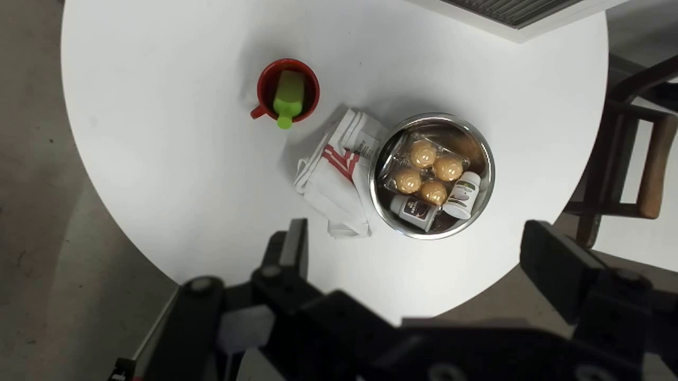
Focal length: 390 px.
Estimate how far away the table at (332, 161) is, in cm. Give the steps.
Real span ~ 86.4 cm
Opposite edges: (82, 161), (586, 161)
Span in pixels = 586 - 82 = 504 px
Depth = focal length * real span / span in pixels = 390 * 86.4 / 504 = 66.9 cm
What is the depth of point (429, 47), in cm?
65.0
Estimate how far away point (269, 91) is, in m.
0.585
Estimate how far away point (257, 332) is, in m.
0.113
